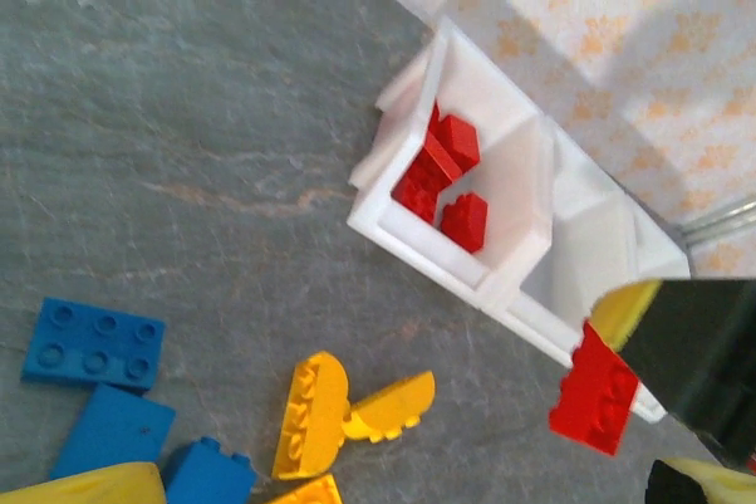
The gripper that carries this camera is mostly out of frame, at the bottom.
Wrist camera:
In the pointing direction, the distance still to close between the jaws and the blue block seen at (82, 345) is ten centimetres.
The blue brick seen at (121, 427) lies ahead of the gripper tips, along the gripper axis, by eight centimetres.
The arm's lateral step to align the jaws with the blue block seen at (82, 345) is thirteen centimetres left.
To reach the blue brick seen at (121, 427), the hand has to go left.
